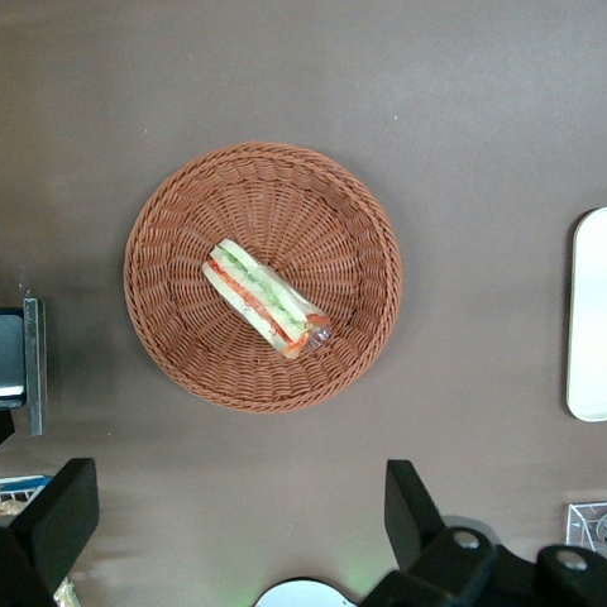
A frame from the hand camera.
How far away does the sandwich sit from the point where this was shot?
Answer: 483 millimetres
round reddish-brown wicker basket visible? Yes or no?
Answer: Yes
